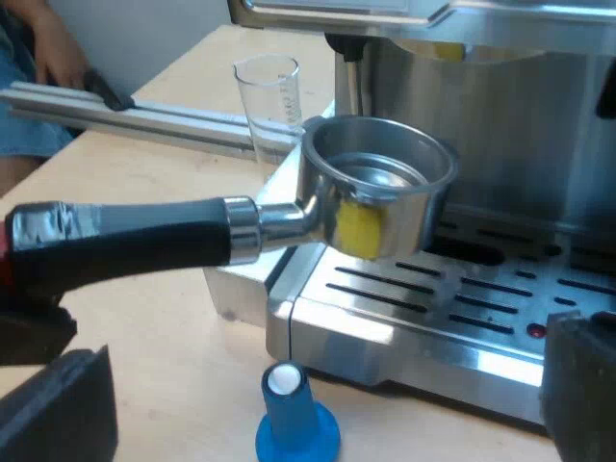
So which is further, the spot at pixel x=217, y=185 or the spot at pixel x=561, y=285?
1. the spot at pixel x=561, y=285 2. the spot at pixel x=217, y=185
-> 2
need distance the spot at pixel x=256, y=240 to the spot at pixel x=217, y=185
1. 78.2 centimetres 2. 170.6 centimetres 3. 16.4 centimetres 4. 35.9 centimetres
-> 4
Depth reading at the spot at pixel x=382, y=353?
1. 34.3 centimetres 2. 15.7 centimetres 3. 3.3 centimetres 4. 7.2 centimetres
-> 1
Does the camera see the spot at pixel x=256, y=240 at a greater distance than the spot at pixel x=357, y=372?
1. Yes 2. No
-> 2
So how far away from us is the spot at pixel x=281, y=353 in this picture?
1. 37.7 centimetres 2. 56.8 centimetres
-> 1
